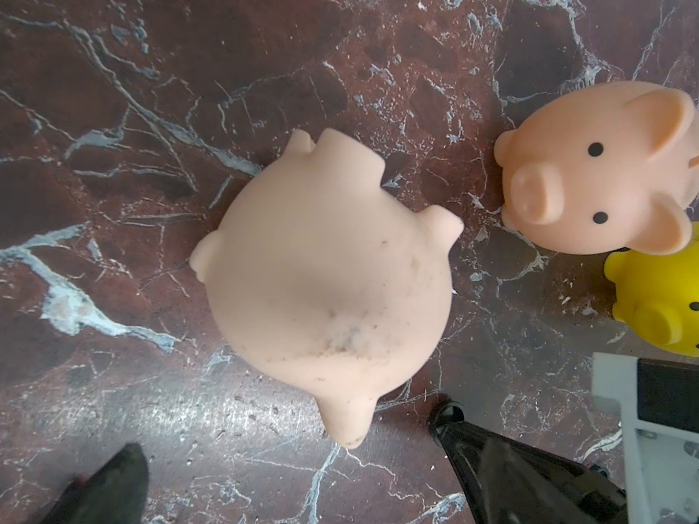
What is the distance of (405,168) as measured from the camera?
252mm

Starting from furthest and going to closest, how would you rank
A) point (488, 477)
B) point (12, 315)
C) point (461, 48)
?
point (461, 48) → point (12, 315) → point (488, 477)

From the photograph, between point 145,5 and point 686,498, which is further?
point 686,498

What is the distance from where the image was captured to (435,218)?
0.148 meters

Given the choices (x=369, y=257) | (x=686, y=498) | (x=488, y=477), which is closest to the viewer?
(x=488, y=477)

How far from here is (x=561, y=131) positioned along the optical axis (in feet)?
0.745

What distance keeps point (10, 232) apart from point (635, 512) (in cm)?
33.2

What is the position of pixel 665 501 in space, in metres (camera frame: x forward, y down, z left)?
(0.199, 0.113, -0.159)

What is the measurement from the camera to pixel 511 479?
0.086 metres

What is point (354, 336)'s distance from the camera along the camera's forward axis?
0.129 meters

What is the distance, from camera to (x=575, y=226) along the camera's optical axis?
234 mm

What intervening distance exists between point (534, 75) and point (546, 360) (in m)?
0.235

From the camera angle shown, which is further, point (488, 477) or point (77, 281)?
point (77, 281)

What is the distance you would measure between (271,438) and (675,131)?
276 millimetres

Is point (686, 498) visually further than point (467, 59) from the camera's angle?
No

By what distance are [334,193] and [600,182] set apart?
17.3 centimetres

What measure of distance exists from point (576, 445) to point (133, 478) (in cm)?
43.8

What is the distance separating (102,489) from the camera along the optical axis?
0.072m

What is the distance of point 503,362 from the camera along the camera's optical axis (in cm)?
32.4

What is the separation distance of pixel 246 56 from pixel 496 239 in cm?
22.7

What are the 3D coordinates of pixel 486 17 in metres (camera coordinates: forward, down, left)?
(0.271, -0.169, -0.099)

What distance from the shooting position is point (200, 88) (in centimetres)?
18.3

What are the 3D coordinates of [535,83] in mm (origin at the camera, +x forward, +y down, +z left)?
(303, -136, -148)
